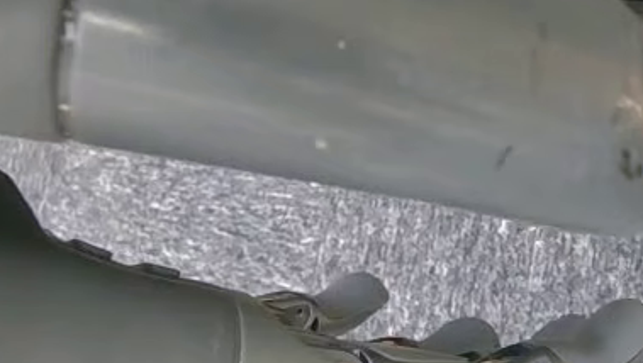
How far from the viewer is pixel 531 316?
24.62 inches

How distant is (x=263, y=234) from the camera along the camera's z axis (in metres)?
0.820

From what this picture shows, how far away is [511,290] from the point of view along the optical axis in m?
0.640

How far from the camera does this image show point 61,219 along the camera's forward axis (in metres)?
1.064

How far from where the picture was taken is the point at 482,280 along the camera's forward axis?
0.657 metres

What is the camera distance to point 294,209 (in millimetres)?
800

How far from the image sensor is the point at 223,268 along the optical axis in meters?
0.857

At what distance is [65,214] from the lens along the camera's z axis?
1026 millimetres
